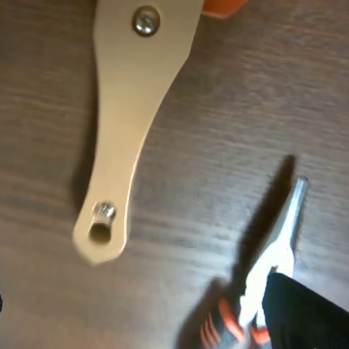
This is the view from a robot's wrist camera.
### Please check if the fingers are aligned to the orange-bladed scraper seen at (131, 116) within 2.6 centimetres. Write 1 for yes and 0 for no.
0

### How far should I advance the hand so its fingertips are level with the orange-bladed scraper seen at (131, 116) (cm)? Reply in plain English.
Depth-wise, along the approach, the orange-bladed scraper seen at (131, 116) lies in front of the fingers by 4.7 centimetres.

